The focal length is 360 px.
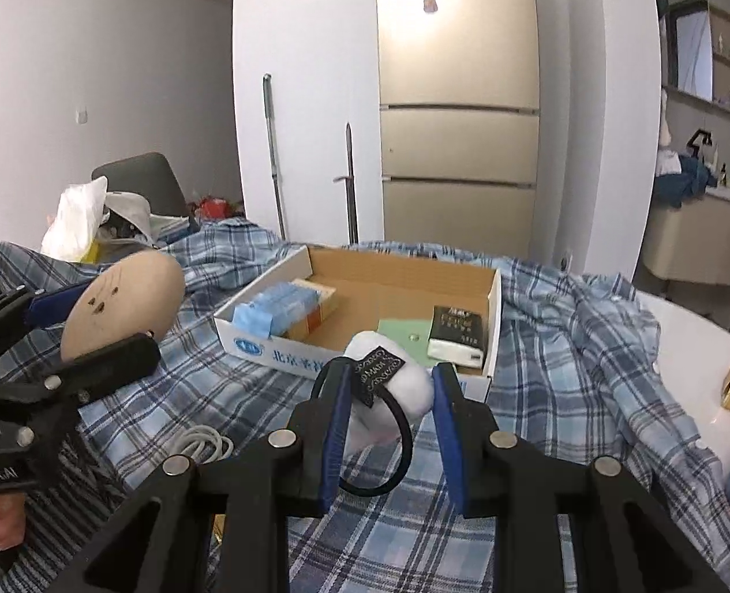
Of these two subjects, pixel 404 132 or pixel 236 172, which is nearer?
pixel 404 132

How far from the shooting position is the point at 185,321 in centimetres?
35.9

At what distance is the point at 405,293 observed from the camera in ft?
1.351

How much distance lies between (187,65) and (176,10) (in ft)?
2.000

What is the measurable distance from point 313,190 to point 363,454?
172.4 cm

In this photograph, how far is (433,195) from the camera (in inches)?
45.20

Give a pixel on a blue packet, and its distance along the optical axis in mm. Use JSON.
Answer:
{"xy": [277, 307], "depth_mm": 293}

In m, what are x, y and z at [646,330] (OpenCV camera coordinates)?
(0.285, 0.039, 0.277)

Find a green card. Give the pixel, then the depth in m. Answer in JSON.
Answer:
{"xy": [411, 334], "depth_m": 0.337}

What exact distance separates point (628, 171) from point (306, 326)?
1.266 m

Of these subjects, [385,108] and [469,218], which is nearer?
[385,108]

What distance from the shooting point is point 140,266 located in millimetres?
149

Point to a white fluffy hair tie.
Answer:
[404,385]

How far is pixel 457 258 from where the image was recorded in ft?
1.458

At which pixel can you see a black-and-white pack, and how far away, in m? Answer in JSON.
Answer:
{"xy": [457, 334], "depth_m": 0.296}

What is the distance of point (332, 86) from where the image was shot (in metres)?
1.502

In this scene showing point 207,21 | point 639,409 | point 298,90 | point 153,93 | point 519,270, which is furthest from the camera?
point 207,21

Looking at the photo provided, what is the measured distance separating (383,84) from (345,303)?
3.042 feet

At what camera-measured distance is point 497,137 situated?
993 millimetres

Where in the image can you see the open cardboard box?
[493, 298]

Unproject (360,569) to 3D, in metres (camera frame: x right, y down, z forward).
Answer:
(-0.005, 0.149, 0.151)

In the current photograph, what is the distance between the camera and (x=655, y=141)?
862mm
